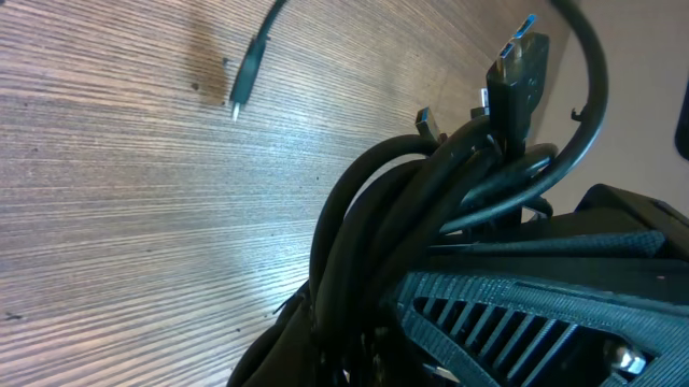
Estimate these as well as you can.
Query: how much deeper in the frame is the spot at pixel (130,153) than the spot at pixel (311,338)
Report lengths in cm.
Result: approx. 13.3cm
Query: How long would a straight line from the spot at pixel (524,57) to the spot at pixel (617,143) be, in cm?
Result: approx. 77.6cm
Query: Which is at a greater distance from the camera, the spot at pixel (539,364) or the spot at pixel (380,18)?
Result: the spot at pixel (380,18)
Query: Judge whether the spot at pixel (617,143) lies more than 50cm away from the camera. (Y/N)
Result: Y
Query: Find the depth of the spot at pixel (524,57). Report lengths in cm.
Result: approx. 8.4cm
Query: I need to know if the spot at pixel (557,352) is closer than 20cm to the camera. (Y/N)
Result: Y
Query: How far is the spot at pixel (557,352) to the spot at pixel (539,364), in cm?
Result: approx. 0.7cm
